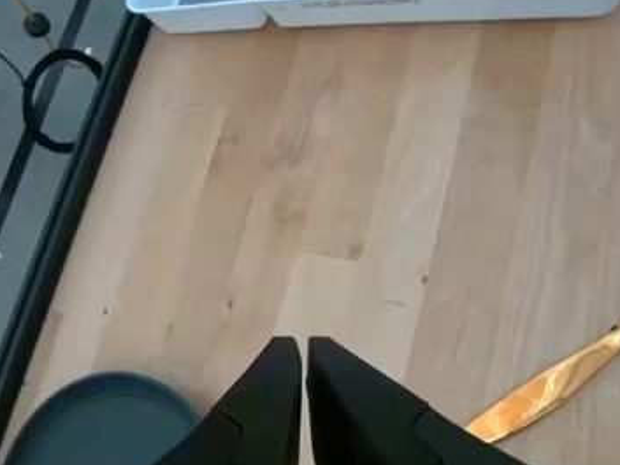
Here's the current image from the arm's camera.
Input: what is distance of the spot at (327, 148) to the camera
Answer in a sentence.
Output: The photo places the spot at (327, 148) at a depth of 436 millimetres.
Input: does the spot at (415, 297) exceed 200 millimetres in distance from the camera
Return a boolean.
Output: True
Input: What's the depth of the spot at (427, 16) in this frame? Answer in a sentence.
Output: The spot at (427, 16) lies at roughly 438 millimetres from the camera.
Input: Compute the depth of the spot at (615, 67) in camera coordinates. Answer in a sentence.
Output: The depth at the spot at (615, 67) is 393 millimetres.
